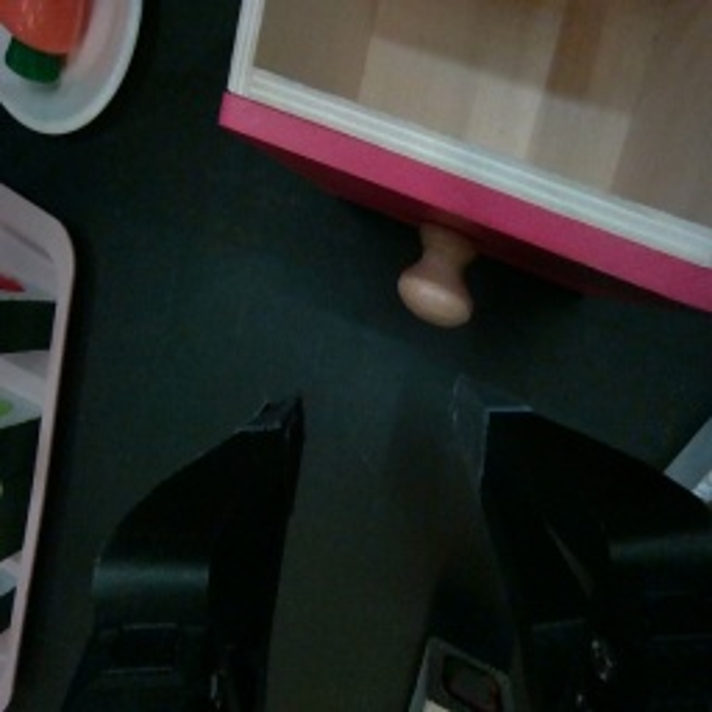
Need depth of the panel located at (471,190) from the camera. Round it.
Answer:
The depth is 0.10 metres.
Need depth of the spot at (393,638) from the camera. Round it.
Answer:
The depth is 0.20 metres.
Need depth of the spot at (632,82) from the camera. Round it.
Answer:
The depth is 0.16 metres.
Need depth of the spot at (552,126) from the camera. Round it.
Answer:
The depth is 0.17 metres.
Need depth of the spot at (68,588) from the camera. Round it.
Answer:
The depth is 0.24 metres.
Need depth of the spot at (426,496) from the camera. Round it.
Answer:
The depth is 0.19 metres.
